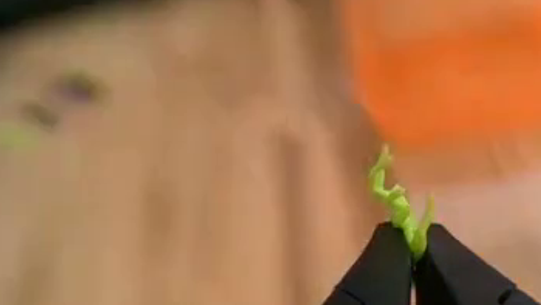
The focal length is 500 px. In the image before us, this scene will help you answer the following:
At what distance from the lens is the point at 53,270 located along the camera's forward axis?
15.76 inches

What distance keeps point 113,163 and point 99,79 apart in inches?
4.11

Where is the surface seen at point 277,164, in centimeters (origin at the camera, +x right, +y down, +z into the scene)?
(0.7, 0.9, 38.0)

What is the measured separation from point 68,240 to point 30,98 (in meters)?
0.177

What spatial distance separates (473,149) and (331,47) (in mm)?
158

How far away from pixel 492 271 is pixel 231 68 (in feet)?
1.293

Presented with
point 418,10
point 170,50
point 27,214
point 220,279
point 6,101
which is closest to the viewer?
point 220,279

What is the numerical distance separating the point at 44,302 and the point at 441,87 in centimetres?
32.5

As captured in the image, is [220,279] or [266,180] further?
[266,180]

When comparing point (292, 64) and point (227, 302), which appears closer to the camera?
point (227, 302)

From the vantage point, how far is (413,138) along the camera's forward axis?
0.346 meters

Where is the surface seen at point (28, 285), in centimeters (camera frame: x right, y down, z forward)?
(-17.1, 9.7, 40.1)

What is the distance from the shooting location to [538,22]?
1.181 ft

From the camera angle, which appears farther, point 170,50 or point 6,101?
point 6,101

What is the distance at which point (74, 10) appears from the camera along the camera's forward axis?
0.581 meters

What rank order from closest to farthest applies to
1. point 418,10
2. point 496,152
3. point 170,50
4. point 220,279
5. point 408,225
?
point 408,225 < point 496,152 < point 220,279 < point 418,10 < point 170,50

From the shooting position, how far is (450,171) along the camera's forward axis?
0.324 m

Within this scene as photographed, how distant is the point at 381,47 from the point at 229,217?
181 mm

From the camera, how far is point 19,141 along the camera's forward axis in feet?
1.619

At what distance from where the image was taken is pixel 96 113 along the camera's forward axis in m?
0.479

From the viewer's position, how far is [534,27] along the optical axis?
1.179 feet

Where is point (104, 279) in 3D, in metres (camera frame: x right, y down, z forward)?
(-0.114, 0.090, 0.380)

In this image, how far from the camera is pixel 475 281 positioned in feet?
0.236
